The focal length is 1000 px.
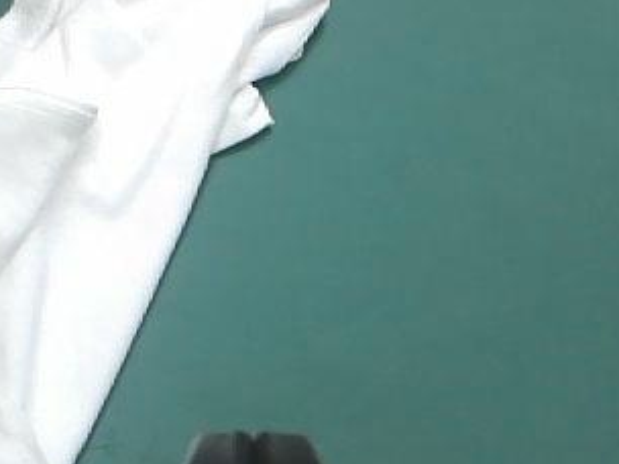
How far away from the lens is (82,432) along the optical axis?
1.179ft

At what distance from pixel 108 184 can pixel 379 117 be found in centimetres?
12.5

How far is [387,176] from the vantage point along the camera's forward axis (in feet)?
1.413

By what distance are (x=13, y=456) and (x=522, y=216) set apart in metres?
0.228

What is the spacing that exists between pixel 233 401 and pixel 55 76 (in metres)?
0.152

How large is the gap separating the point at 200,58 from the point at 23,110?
8.4cm

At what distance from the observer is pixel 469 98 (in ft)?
1.487

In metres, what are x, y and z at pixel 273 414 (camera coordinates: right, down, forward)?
(-0.014, 0.069, 0.380)

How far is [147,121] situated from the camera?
407 millimetres

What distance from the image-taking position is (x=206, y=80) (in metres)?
0.419

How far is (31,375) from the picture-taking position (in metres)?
0.352

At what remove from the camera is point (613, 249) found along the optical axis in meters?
0.428

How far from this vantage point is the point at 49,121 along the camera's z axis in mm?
374

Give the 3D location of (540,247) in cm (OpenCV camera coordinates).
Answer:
(9.5, 0.6, 42.4)

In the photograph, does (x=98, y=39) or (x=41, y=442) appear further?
(x=98, y=39)

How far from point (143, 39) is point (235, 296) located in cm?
11.6

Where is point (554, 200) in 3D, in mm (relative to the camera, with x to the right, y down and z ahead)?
(103, -13, 435)

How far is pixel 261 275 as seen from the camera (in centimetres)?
40.4

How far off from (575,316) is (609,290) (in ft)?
0.066

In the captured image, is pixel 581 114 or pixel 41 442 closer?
pixel 41 442
